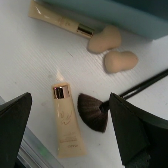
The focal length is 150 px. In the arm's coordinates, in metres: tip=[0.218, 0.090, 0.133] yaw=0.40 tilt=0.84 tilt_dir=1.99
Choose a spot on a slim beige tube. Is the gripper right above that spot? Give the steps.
Slim beige tube: at (59, 18)
Where the gripper would land: (75, 86)
Gap right in the image ≈ -0.027 m
Gap up in the image ≈ 0.120 m
Image right, in the arm's axes = (cos(yaw), sin(yaw)) = (cos(0.40), sin(0.40)) = (0.921, 0.389)
Image up, in the arm's axes = (-sin(yaw), cos(yaw)) = (-0.389, 0.921)
Move = gap right × image right + gap up × image up = -0.027 × (0.921, 0.389) + 0.120 × (-0.389, 0.921) = (-0.072, 0.100) m
Target = tip + move = (0.218, 0.090) + (-0.072, 0.100) = (0.146, 0.190) m
Distance to move = √((-0.072)² + 0.100²) = 0.123 m
Lined up (within 0.02 m)? 0.123 ≥ 0.02, so no
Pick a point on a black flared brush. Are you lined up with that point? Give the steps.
Black flared brush: at (95, 112)
Where the gripper would land: (75, 86)
Gap right in the image ≈ 0.037 m
Gap up in the image ≈ -0.046 m
Image right, in the arm's axes = (cos(yaw), sin(yaw)) = (cos(0.40), sin(0.40)) = (0.921, 0.389)
Image up, in the arm's axes = (-sin(yaw), cos(yaw)) = (-0.389, 0.921)
Move = gap right × image right + gap up × image up = 0.037 × (0.921, 0.389) + (-0.046) × (-0.389, 0.921) = (0.052, -0.028) m
Target = tip + move = (0.218, 0.090) + (0.052, -0.028) = (0.270, 0.062) m
Distance to move = √(0.052² + (-0.028)²) = 0.059 m
Lined up (within 0.02 m)? 0.059 ≥ 0.02, so no
